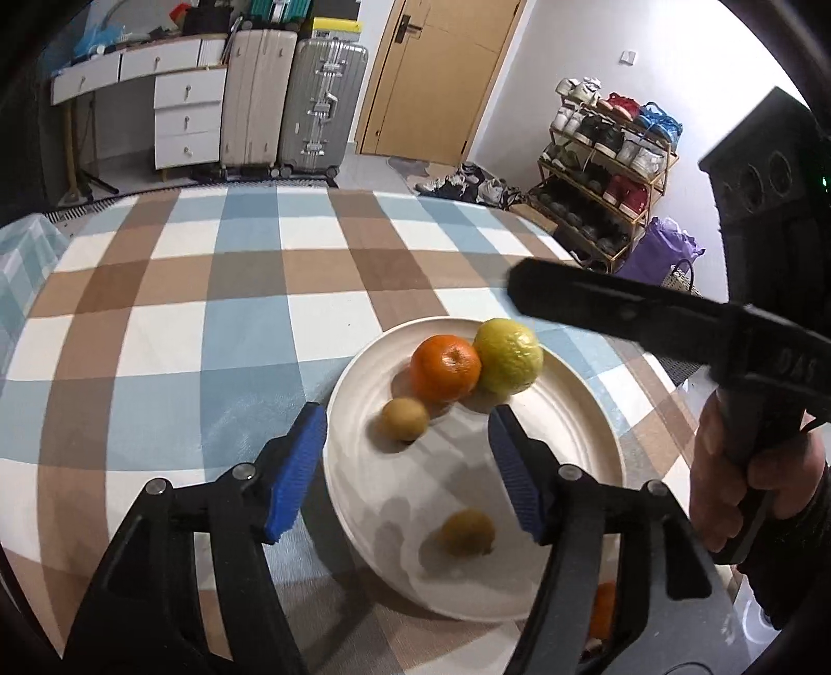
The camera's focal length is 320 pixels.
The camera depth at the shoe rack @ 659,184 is 107.3 centimetres.
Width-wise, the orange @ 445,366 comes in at 4.2 centimetres.
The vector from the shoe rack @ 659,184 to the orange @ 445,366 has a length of 165.5 centimetres.
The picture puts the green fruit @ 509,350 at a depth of 19.2 centimetres.
